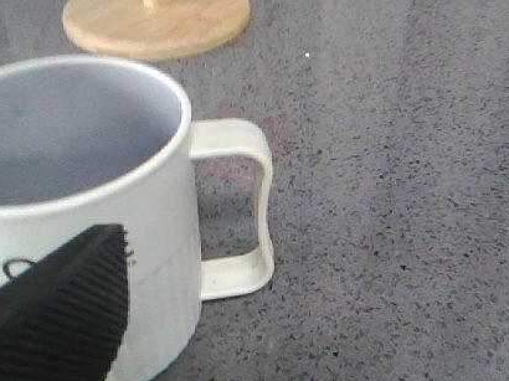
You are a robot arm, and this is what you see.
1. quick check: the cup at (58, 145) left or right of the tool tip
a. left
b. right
a
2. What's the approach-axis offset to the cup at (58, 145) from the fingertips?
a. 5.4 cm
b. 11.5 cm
b
